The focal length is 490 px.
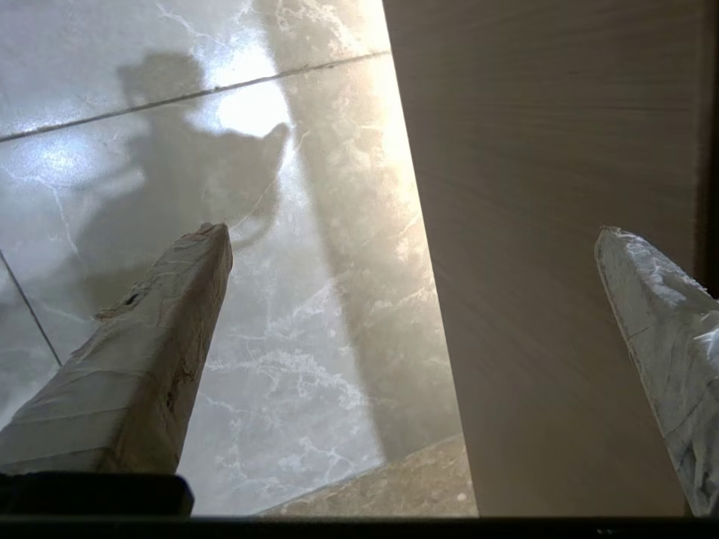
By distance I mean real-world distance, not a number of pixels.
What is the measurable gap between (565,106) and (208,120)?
41.7cm

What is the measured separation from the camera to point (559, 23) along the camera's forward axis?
7.51 inches

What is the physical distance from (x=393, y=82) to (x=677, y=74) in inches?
17.40

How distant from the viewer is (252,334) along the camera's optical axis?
24.15 inches

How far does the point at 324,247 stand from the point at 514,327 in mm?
336

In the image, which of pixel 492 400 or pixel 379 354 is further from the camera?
pixel 379 354

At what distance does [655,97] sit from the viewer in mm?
159

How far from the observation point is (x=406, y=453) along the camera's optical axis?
736 mm

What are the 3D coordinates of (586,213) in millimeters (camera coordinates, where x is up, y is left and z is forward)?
(24, -98, 208)

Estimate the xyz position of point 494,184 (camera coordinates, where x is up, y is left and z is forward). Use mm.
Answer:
(48, -77, 274)

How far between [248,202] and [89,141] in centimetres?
16.8

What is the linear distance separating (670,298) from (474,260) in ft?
0.78

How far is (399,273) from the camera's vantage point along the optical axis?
636mm

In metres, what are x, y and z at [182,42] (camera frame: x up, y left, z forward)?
(0.229, 0.179, 0.497)

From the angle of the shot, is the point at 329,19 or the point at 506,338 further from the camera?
the point at 329,19

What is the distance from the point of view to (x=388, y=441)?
2.364 ft

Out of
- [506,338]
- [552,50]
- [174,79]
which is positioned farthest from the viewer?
[174,79]

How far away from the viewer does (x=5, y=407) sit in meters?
0.57

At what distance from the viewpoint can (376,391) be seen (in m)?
0.69

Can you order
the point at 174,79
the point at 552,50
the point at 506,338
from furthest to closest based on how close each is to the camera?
the point at 174,79, the point at 506,338, the point at 552,50

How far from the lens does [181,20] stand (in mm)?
491

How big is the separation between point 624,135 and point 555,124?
0.04 meters
